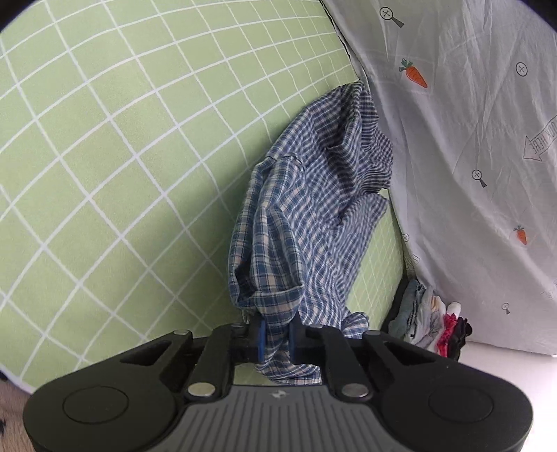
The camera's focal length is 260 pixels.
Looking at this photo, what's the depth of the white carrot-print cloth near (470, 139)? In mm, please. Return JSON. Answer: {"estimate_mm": 398}
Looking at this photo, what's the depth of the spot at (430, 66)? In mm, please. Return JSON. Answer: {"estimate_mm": 330}
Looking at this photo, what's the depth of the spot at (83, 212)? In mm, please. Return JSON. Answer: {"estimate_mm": 172}
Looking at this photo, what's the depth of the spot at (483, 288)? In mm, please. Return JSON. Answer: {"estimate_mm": 621}
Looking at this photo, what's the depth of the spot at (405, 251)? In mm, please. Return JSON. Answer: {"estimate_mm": 761}
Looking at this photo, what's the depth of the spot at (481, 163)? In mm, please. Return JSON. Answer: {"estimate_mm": 416}
